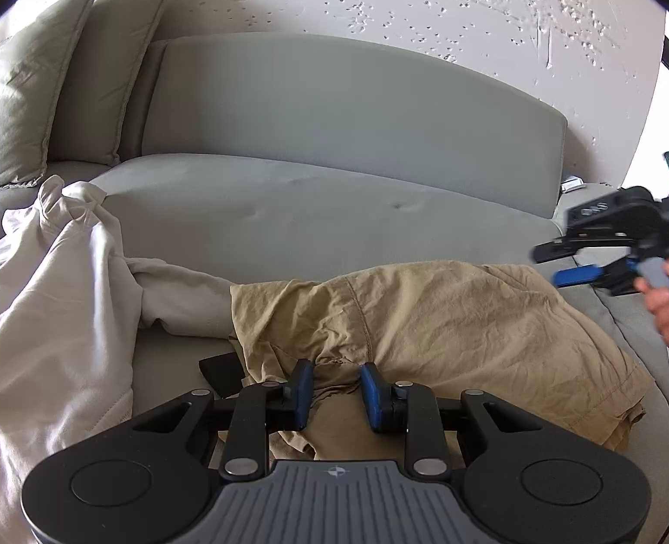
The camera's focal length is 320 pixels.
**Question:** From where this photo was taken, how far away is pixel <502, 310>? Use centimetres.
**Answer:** 16.1

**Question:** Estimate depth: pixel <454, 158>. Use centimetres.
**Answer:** 52.6

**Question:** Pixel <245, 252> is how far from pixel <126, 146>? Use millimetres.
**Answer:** 492

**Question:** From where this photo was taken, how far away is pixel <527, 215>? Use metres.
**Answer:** 0.506

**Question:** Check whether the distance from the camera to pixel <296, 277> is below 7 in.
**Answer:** no

